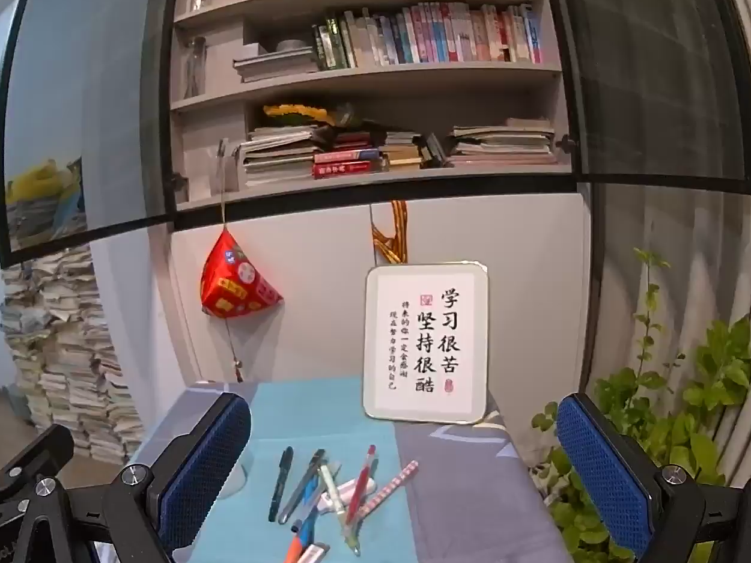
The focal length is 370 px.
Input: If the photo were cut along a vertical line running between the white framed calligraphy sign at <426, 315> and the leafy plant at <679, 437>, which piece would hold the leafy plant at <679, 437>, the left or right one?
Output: right
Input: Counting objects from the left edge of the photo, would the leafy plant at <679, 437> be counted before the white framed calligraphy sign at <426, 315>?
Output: no
